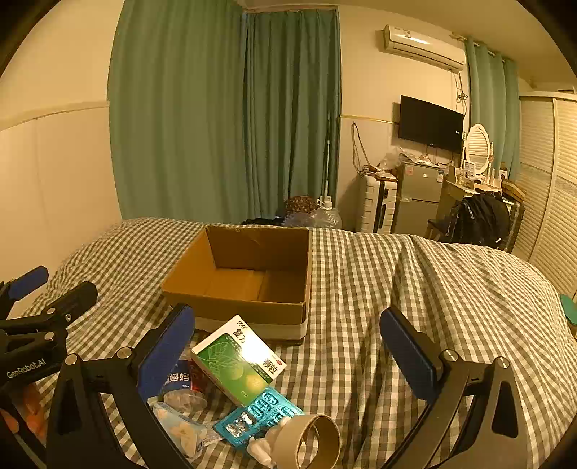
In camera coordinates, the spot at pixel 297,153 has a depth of 2.1 m.
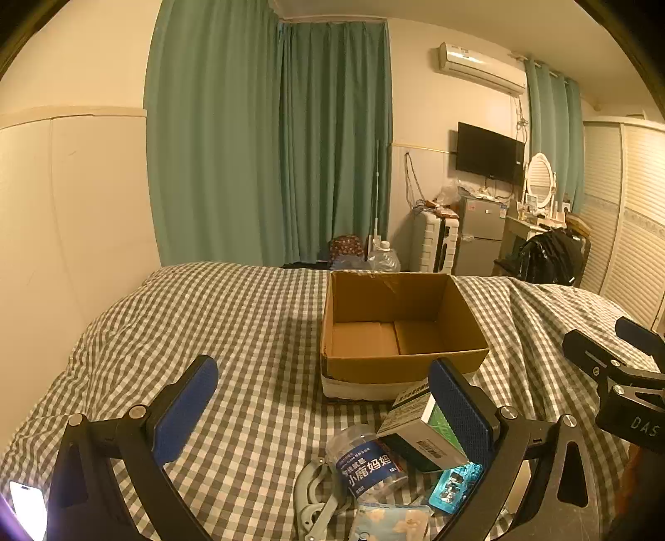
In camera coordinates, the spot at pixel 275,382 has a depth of 0.3 m.
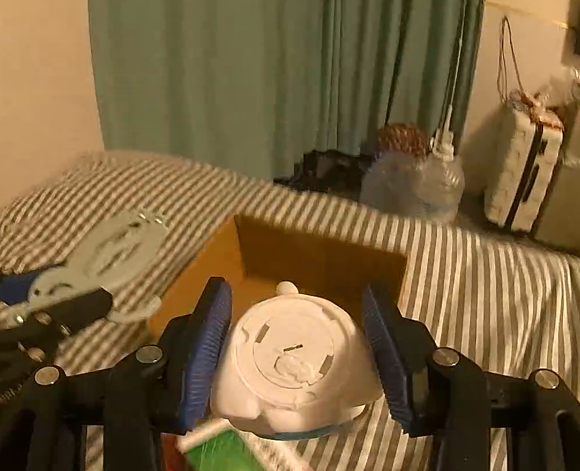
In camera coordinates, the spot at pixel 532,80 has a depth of 1.5 m.
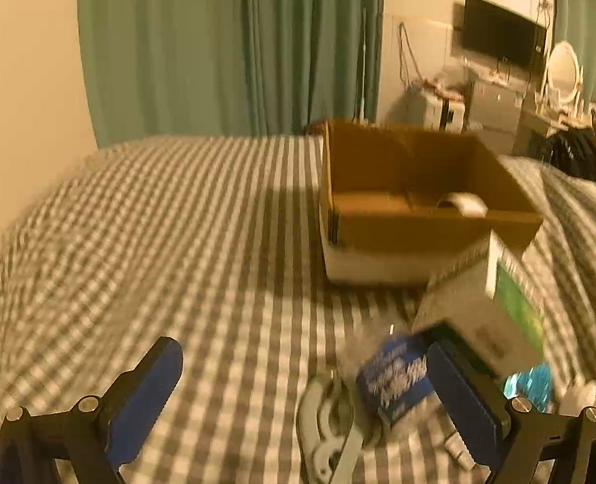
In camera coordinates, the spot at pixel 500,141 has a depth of 1.6 m.
